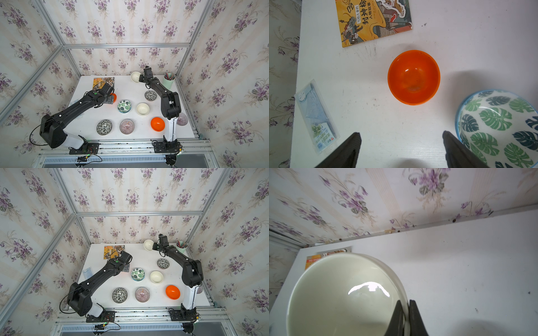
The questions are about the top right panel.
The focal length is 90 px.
<question>Question for the scene: gripper goes 0.07 meters ahead in its facing direction — is the orange bowl near (413, 77) still beyond it?</question>
<answer>yep</answer>
<question>Follow the gripper's pointing line: does it get within 0.01 meters of the orange bowl near (413, 77)?</question>
<answer>nope</answer>
<question>Is the green leaf bowl near (497, 124) on the left or right of the gripper as seen in the photo? Reply in plain English.</question>
<answer>With the gripper as reference, the green leaf bowl near (497, 124) sits to the right.</answer>
<question>How far ahead, along the approach direction, is the green leaf bowl near (497, 124) from the gripper fingers? Reply in plain English.</question>
<answer>The approach-axis offset between the TCP and the green leaf bowl near (497, 124) is 0.071 meters.</answer>
